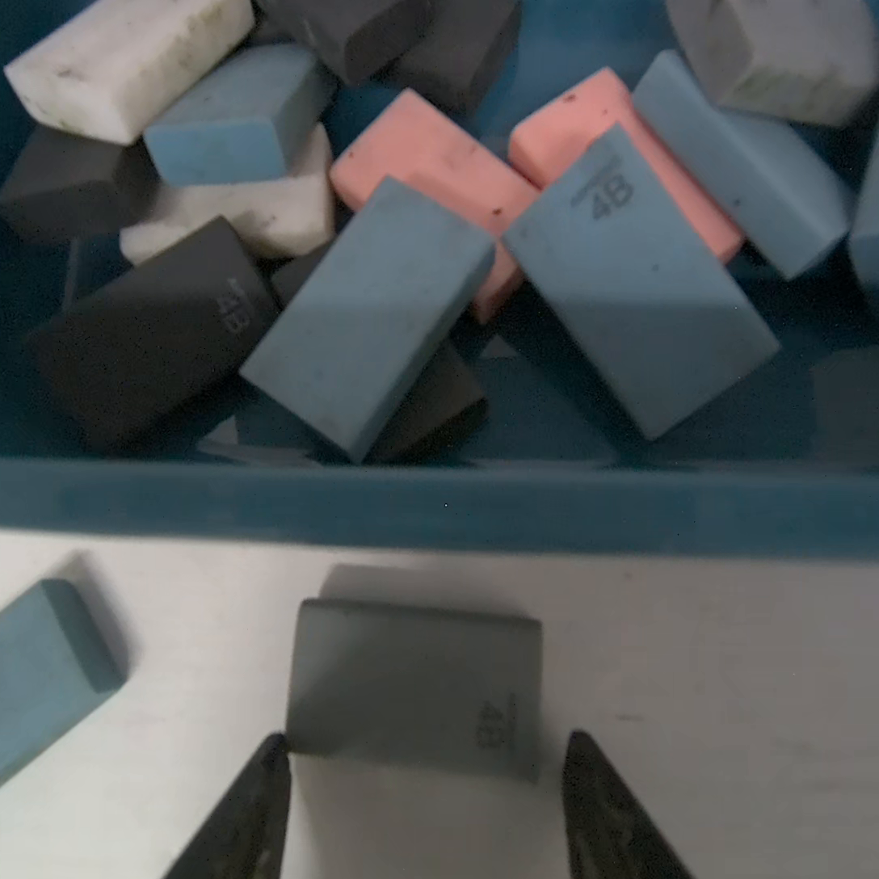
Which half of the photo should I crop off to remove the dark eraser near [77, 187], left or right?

left

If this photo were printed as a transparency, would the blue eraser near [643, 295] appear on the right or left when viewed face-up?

right

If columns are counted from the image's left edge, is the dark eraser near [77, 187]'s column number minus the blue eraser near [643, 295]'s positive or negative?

negative

